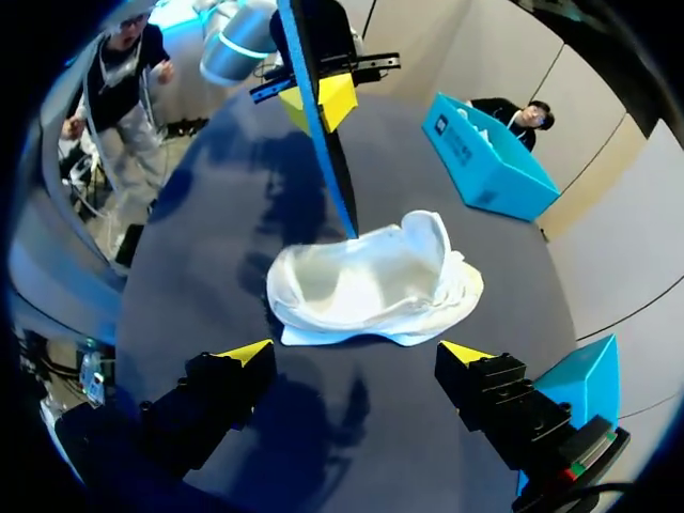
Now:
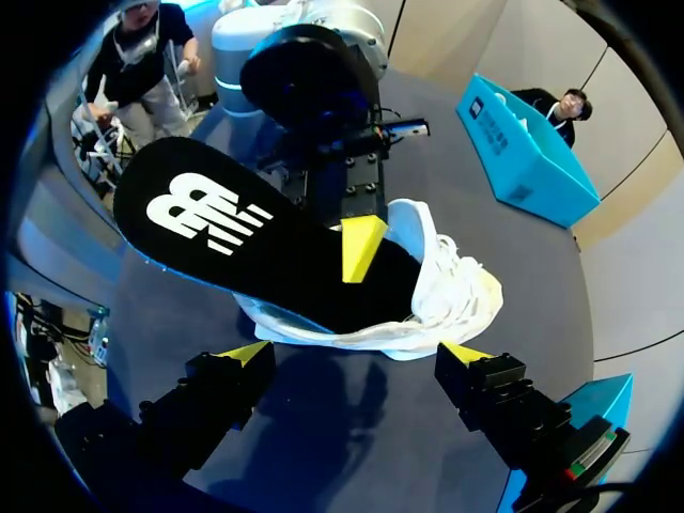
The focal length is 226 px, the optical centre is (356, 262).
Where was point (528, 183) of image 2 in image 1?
[493, 187]
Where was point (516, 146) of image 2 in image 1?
[480, 157]
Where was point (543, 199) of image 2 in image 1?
[507, 199]
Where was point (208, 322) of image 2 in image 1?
[228, 339]
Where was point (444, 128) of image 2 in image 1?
[413, 146]
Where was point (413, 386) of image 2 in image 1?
[421, 369]
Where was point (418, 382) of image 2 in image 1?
[425, 365]
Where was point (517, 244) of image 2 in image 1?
[488, 241]
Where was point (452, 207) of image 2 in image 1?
hidden
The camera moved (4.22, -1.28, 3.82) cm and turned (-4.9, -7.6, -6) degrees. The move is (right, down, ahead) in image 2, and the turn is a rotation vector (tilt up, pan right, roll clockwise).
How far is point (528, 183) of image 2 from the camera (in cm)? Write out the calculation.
Match in image 1: (493, 187)
Lens distortion: too large to triangulate
Estimated depth ≈ 30.6 cm
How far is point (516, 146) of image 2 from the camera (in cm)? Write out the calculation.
Match in image 1: (480, 157)
Lens distortion: too large to triangulate
Estimated depth ≈ 29.5 cm
